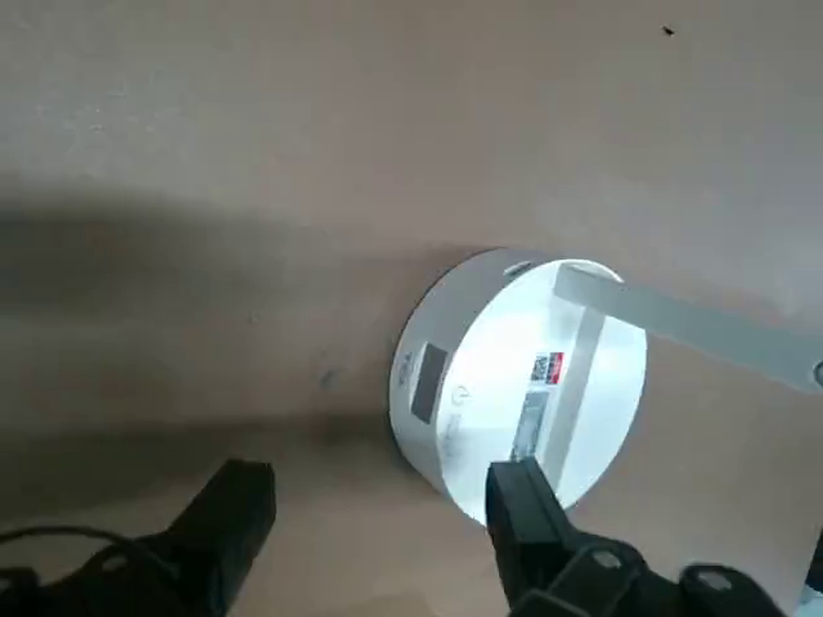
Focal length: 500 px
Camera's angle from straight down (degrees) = 32 deg
